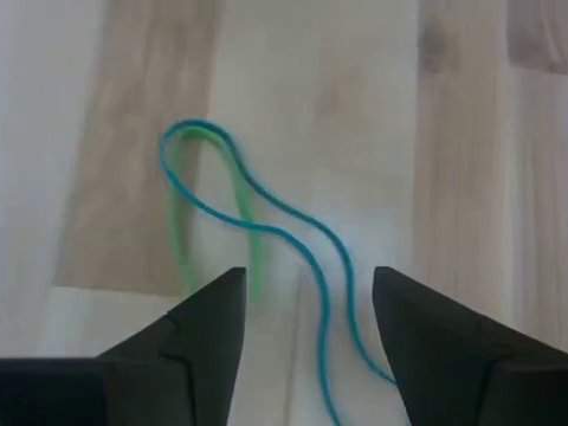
camera proximity the surface at (231, 347) vs the surface at (252, 114): surface at (231, 347)
the surface at (197, 191) depth estimate (centimeters): 14.7
how much farther the surface at (507, 309) is than the surface at (13, 322) (centimeters): 2.7
the surface at (117, 270) distance from viewpoint (centimeters): 13.8
the surface at (510, 380) camera range (centimeters): 5.5
